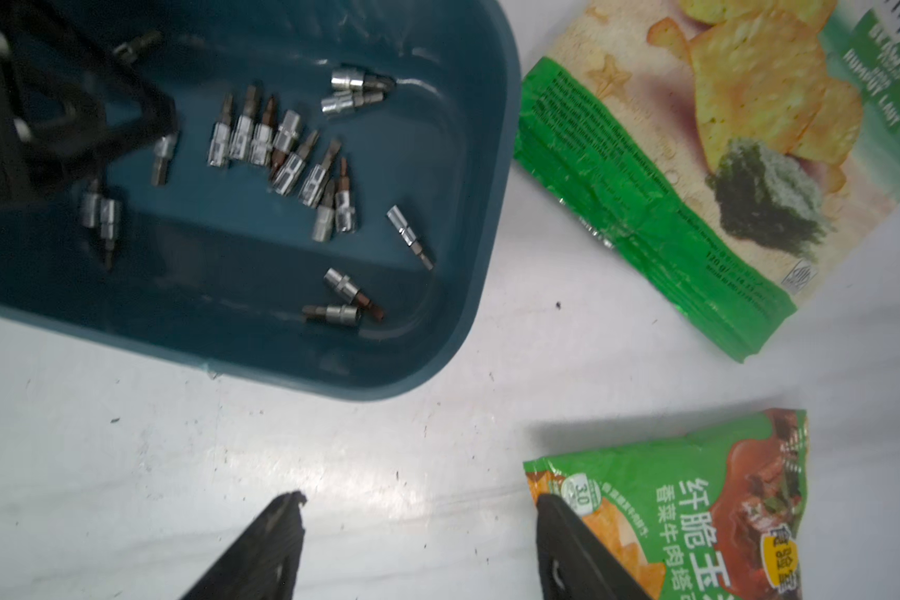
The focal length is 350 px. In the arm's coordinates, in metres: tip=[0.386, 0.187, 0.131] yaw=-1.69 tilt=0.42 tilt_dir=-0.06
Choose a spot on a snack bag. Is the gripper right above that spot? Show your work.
Snack bag: pixel (690, 505)
Spot straight below the gripper: (428, 395)
Offset right in the image ≈ 0.142 m
Offset up in the image ≈ -0.048 m
Image right, in the arm's axes = (cos(yaw), sin(yaw)) = (cos(-1.69), sin(-1.69)) = (-0.119, -0.993)
Image up, in the arm's axes = (-sin(yaw), cos(yaw)) = (0.993, -0.119)
Move = offset right · image right + offset up · image up = 0.142 · (-0.119, -0.993) + (-0.048) · (0.993, -0.119) = (-0.065, -0.135) m
Goal = tip + move = (0.386, 0.187) + (-0.065, -0.135) = (0.321, 0.052) m
Length of the move = √((-0.065)² + (-0.135)²) = 0.150 m
Lined up (within 0.02 m)? 0.150 ≥ 0.02, so no
